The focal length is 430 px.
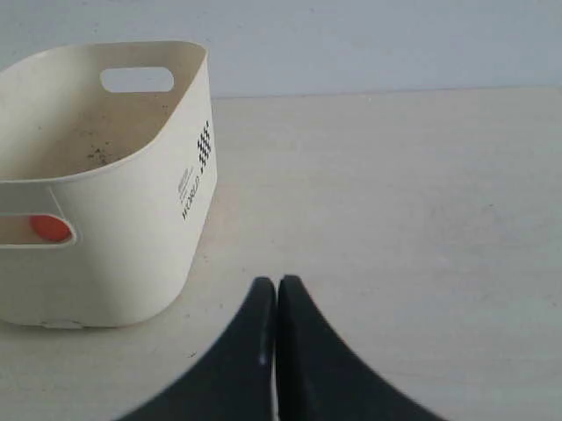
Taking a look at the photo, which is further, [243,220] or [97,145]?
[97,145]

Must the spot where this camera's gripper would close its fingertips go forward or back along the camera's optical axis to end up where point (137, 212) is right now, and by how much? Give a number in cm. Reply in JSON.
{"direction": "forward", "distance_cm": 14.5}

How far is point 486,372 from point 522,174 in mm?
248

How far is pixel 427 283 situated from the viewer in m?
0.332

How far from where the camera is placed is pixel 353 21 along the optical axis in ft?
1.933

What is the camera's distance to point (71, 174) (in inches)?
18.66

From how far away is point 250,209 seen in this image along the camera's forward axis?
424 mm

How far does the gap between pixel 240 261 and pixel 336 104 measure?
336 millimetres

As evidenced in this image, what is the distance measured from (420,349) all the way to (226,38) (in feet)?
1.612

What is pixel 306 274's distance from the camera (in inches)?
13.65

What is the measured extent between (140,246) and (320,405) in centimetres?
23.8

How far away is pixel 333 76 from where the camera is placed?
0.638 meters

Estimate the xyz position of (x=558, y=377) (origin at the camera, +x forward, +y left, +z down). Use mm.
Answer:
(262, -168, 111)

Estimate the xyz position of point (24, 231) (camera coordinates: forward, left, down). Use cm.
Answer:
(40.0, 23.4, 3.6)

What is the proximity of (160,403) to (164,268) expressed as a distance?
251 mm

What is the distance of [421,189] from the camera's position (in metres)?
0.434

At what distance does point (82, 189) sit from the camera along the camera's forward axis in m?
0.236

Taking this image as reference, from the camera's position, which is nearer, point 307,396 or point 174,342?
point 307,396

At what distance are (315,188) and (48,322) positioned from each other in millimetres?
262

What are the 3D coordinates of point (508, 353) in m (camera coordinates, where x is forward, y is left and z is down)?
(0.278, -0.146, 0.103)

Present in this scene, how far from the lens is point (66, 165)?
466 mm

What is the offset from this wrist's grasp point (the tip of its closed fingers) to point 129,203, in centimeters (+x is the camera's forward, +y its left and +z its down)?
(13.7, 8.8, -2.6)

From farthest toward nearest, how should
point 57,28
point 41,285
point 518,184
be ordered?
point 57,28 → point 518,184 → point 41,285

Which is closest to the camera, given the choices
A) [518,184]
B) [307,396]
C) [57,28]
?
[307,396]

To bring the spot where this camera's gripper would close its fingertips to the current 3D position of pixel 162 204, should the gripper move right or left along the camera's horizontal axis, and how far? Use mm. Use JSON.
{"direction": "left", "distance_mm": 76}

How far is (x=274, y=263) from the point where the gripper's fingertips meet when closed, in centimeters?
24.0

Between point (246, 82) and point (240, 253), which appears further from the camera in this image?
point (246, 82)
